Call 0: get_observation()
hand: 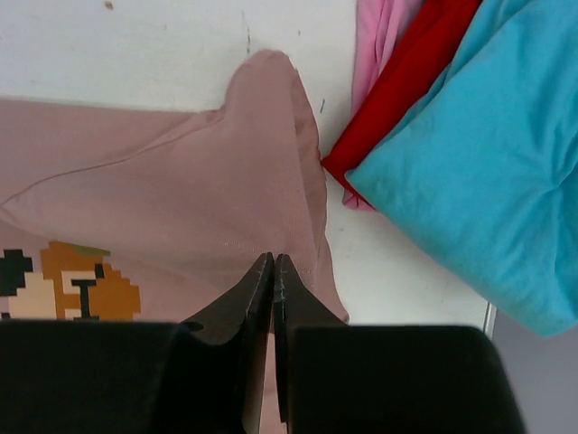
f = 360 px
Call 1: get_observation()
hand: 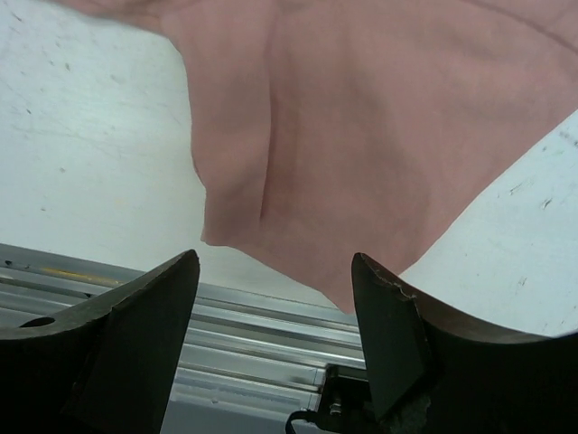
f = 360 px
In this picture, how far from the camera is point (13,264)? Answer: Around 27.1 centimeters
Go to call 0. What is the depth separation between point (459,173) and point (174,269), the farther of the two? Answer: Around 7.5 centimeters
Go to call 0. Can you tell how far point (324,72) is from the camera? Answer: Around 31.4 centimeters
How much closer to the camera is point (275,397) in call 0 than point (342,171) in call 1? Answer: 15.0 centimeters
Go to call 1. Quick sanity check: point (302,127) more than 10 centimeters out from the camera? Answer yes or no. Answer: Yes
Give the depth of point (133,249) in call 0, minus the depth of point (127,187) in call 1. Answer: 7.2 centimeters
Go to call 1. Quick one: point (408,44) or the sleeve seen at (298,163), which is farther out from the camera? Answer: The sleeve seen at (298,163)
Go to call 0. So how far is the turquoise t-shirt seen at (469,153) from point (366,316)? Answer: Around 19.3 centimeters
